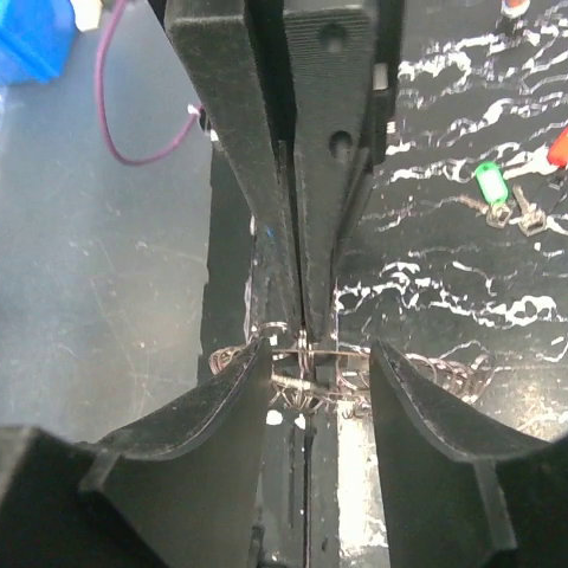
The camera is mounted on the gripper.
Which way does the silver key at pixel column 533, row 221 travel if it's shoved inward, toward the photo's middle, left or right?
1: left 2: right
1
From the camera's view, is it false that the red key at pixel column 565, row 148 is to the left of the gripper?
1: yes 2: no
1
